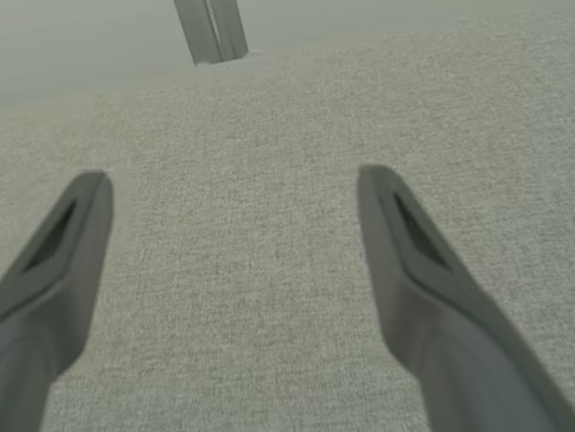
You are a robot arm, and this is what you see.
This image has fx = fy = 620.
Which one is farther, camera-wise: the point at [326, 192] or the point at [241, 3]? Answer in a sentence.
Given the point at [326, 192] and the point at [241, 3], the farther one from the lens is the point at [241, 3].
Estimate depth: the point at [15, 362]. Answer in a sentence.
Relative to the camera, the point at [15, 362] sits at a depth of 2.8 inches.
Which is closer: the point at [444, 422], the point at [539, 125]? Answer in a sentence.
Of the point at [444, 422] and the point at [539, 125], the one in front from the camera's view is the point at [444, 422].
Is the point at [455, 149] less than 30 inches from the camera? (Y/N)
Y
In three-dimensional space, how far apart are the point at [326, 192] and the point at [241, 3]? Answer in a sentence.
Measured in 3D, the distance from the point at [326, 192] to the point at [241, 3] is 19.6 inches.
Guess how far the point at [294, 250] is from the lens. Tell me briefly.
The depth at the point at [294, 250] is 10.8 inches.
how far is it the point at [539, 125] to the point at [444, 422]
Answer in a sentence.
Between the point at [539, 125] and the point at [444, 422], the distance is 10.6 inches.
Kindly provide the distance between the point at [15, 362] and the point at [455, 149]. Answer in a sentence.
A string stretched from the point at [15, 362] to the point at [455, 149] would measure 10.7 inches.
